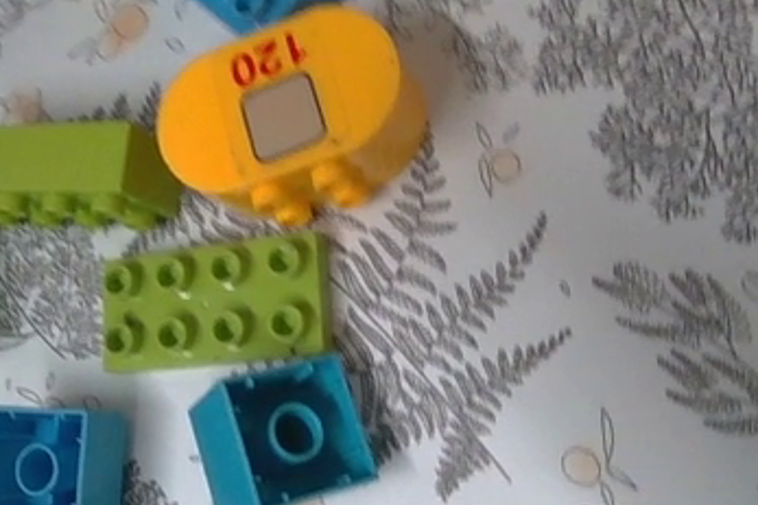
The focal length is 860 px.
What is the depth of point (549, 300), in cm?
20.2
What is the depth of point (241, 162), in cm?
20.6
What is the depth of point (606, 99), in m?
0.21
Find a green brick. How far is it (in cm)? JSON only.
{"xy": [243, 300], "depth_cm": 22.2}
